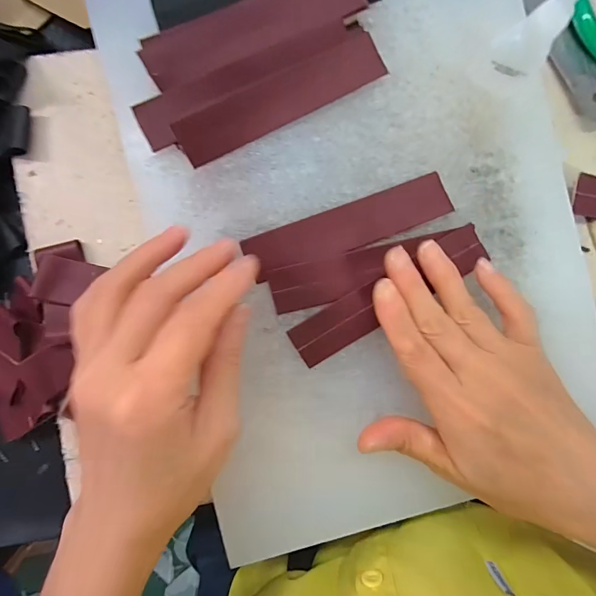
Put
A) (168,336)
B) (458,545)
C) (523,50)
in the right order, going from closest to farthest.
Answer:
(168,336) → (523,50) → (458,545)

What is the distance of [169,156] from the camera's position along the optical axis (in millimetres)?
214

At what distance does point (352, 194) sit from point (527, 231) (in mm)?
112

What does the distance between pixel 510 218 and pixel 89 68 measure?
28.1cm

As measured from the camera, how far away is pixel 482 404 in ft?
0.601

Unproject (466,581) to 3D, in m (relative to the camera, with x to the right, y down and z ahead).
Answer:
(0.093, 0.157, 0.204)

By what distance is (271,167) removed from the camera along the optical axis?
0.715 ft

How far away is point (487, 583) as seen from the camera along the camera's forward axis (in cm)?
20.4

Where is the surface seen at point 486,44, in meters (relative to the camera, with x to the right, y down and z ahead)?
(0.115, -0.155, 0.224)

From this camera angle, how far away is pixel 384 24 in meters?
0.221

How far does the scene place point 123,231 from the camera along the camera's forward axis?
234 millimetres

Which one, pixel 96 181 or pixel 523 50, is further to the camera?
pixel 96 181

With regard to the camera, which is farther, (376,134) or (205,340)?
(376,134)

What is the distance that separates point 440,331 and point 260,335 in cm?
10.1

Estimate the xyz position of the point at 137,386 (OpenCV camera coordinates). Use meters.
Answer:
(-0.059, 0.033, 0.135)

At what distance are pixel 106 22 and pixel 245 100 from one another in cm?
9.5

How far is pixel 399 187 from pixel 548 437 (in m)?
0.154

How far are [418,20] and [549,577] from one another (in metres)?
0.335

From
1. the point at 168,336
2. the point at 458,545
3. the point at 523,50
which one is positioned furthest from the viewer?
the point at 458,545

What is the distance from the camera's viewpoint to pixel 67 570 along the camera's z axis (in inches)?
6.65

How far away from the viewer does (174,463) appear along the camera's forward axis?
0.145 meters

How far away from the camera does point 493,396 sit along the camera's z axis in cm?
18.5

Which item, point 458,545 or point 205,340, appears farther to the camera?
point 458,545
